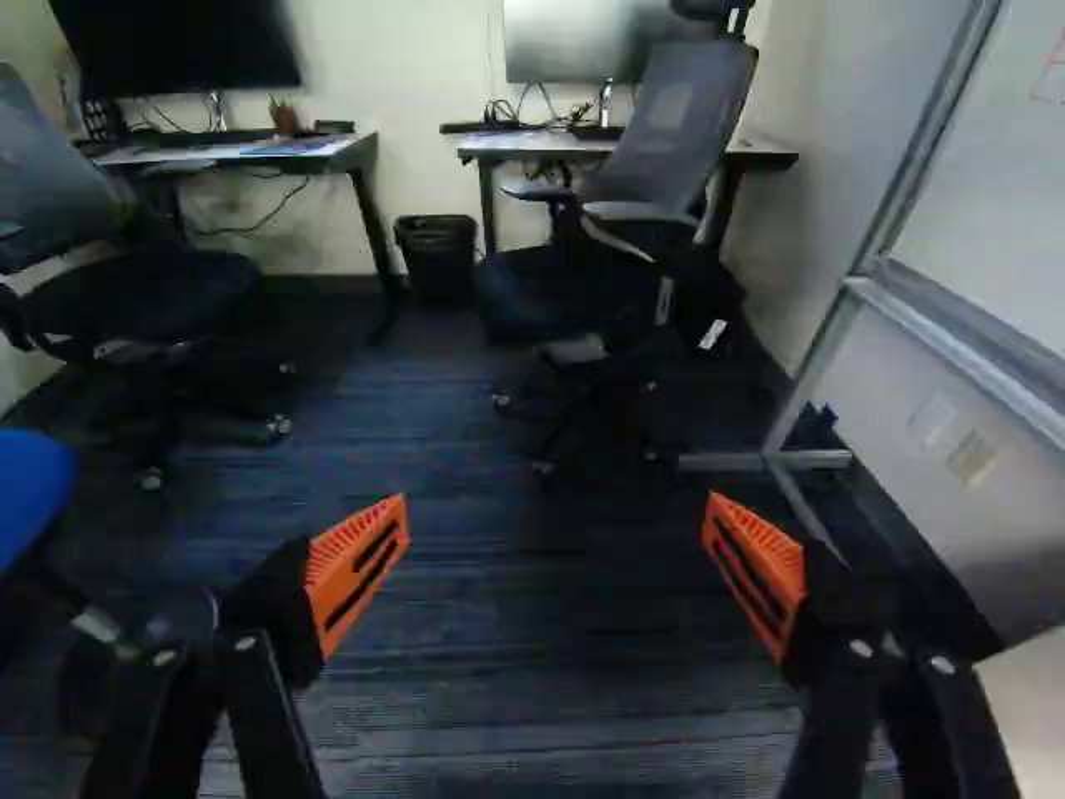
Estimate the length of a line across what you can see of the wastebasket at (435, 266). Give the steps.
Physical span ≈ 41.6 cm
Endpoints: (435, 215), (435, 303)
Span in the image = 303 − 215 = 88 px
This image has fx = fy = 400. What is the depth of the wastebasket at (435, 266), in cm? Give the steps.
Depth = focal length × physical span ÷ span in the image = 400 × 41.6 ÷ 88 = 189.1 cm
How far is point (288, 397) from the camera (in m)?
1.541
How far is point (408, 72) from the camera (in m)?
1.589
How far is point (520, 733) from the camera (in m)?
0.785
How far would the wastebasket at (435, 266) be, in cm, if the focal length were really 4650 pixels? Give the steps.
Depth = focal length × physical span ÷ span in the image = 4650 × 41.6 ÷ 88 = 2198.2 cm
